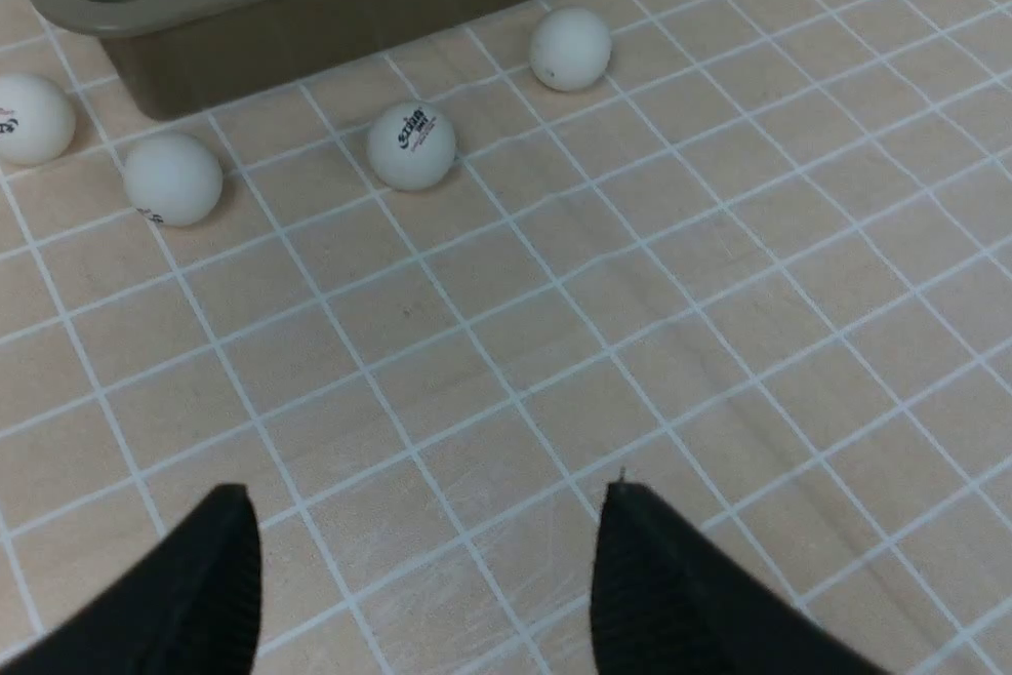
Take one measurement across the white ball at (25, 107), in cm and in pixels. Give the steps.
Actual size ~ 3.8 cm
Endpoints: (23, 73), (30, 165)
Size in pixels = sqrt((30 - 23)**2 + (165 - 73)**2) = 92 px
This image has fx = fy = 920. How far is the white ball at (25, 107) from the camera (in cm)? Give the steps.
Depth = focal length * actual size / size in pixels = 920 * 3.8 / 92 = 38.0 cm
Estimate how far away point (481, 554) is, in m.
0.341
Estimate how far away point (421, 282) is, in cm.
40.1
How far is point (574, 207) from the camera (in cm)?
43.0
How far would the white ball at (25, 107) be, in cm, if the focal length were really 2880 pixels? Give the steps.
Depth = focal length * actual size / size in pixels = 2880 * 3.8 / 92 = 119.0 cm
